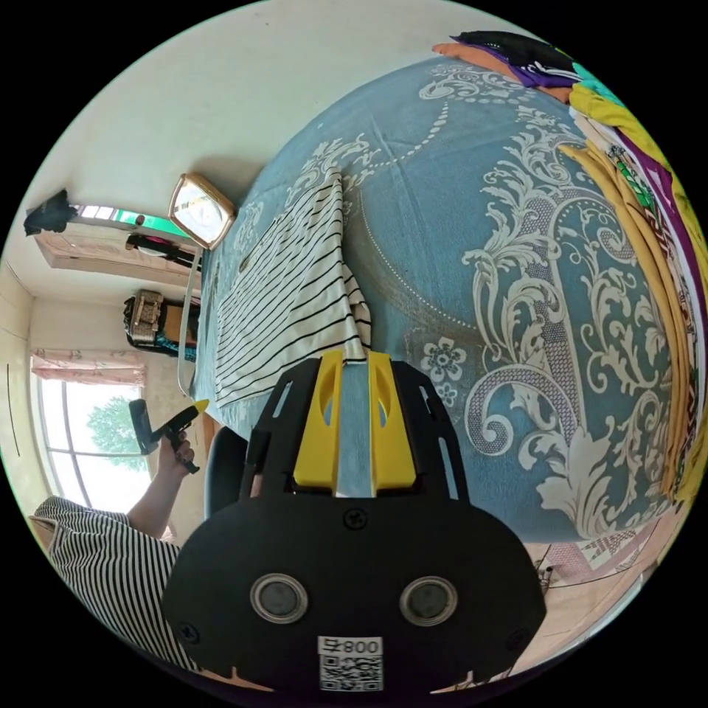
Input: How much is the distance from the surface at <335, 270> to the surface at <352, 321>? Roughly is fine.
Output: 9 centimetres
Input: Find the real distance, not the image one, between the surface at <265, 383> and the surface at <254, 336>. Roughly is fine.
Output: 14 centimetres
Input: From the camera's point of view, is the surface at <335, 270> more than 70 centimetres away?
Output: no
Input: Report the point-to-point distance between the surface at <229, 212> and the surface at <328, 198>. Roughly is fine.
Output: 89 centimetres
